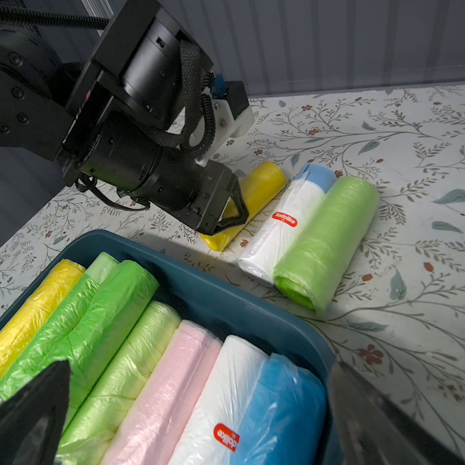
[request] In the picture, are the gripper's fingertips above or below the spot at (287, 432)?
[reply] above
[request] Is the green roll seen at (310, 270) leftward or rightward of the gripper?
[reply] right
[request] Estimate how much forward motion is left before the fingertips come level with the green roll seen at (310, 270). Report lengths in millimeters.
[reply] 128
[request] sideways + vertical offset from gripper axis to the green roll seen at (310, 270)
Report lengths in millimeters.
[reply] 94 to the right / 45 down
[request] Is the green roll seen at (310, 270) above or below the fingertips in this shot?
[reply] above
